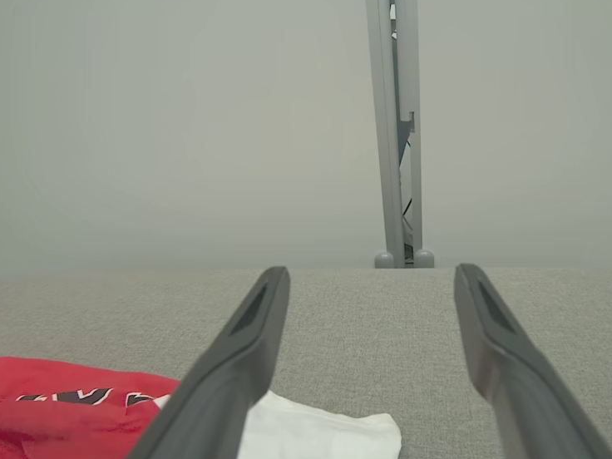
From where the picture was taken, the garment at pixel (27, 426) is about 265 millimetres away.
Of the spot at pixel (393, 413) and the spot at pixel (21, 48), the one sitting further away is the spot at pixel (21, 48).
The z-distance from the camera to the spot at pixel (505, 100) is 619 millimetres.
The z-distance from the camera to the spot at pixel (159, 189) is 838 millimetres.
Between the spot at pixel (159, 189) and the garment at pixel (27, 426), the distance is 616 millimetres.
